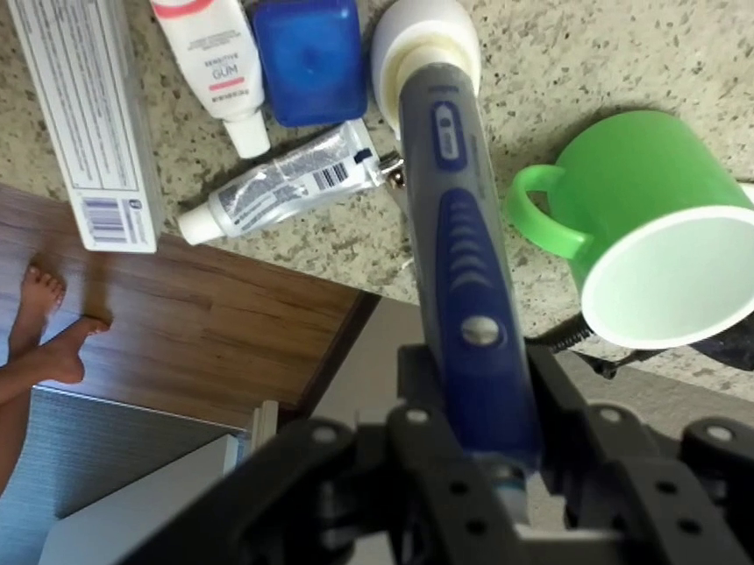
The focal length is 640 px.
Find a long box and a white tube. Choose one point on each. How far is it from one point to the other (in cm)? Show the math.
Long box: pixel (72, 31), depth ≈ 23.8 cm
White tube: pixel (204, 24), depth ≈ 25.8 cm
Offset across the image ≈ 4.6 cm
Depth offset = 25.8 − 23.8 = 2.0 cm
Distance = √(offset across the image² + depth offset²) = √(4.6² + 2.0²) = 5.0 cm
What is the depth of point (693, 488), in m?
0.10
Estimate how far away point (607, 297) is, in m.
0.26
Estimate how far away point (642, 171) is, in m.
0.26
